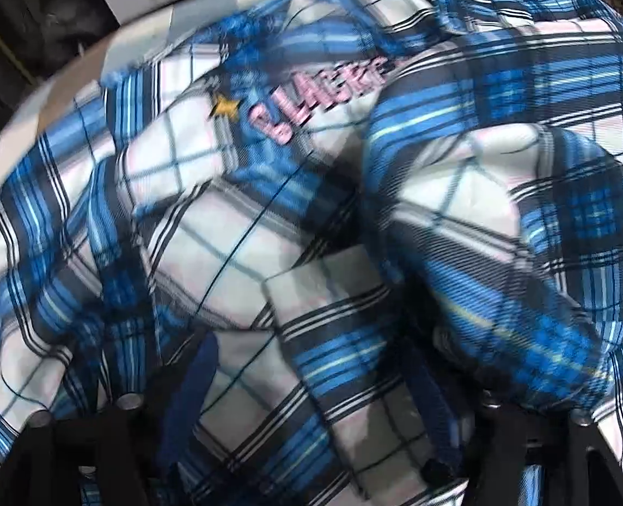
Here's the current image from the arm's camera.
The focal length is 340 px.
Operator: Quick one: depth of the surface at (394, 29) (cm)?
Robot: 16.4 centimetres
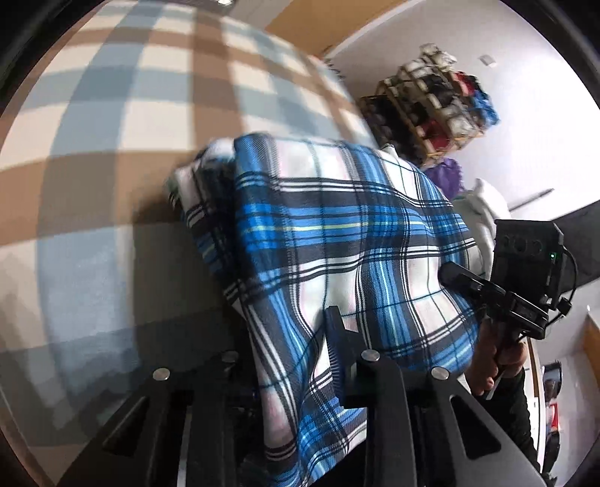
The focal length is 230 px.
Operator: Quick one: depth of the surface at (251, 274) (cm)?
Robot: 9.0 centimetres
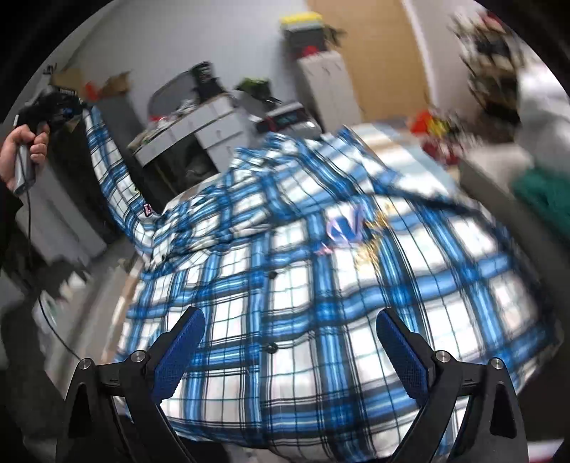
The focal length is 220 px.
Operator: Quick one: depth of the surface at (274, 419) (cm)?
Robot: 14.6 centimetres
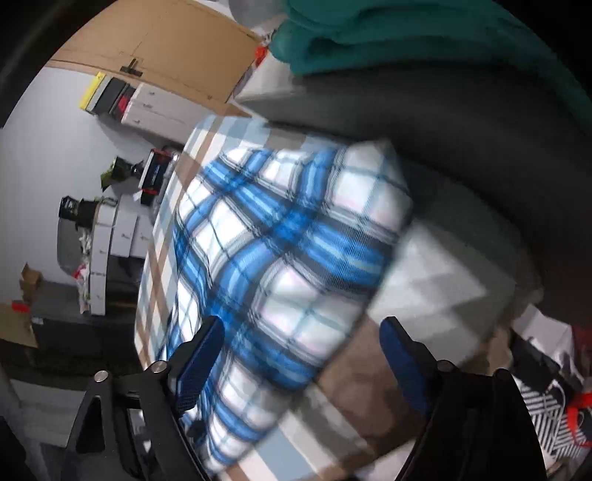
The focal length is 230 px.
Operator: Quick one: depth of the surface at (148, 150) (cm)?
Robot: 133.5 centimetres
